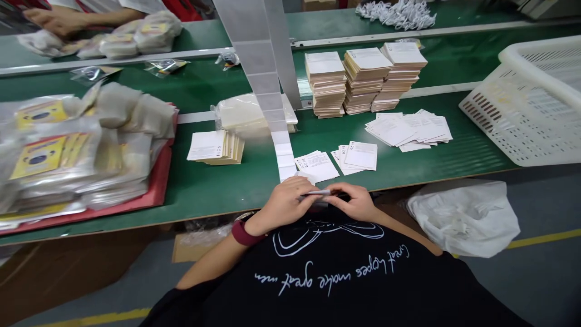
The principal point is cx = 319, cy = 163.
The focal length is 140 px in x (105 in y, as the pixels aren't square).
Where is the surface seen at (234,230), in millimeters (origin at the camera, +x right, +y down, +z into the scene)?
(-136, 143, 229)

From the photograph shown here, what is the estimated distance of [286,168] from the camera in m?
0.35

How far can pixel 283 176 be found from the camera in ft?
1.10

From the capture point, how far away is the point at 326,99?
0.34m

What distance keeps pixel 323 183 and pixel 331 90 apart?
280 millimetres

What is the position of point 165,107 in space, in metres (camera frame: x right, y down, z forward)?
(-0.403, -0.193, 0.373)

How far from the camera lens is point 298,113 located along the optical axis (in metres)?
0.44

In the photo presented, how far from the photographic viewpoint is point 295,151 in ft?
1.22

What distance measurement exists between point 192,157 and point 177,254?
2.578 feet

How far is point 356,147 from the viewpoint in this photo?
374 mm

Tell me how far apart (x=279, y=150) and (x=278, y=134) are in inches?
2.05

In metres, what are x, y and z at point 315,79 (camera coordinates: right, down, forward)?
(-0.007, -0.227, 0.292)

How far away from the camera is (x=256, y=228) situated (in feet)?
0.72

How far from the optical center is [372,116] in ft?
1.40

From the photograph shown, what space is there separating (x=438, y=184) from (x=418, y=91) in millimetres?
534

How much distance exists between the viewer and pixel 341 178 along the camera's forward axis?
339 mm

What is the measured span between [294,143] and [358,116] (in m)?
0.22

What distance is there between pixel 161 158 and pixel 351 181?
47.3 centimetres
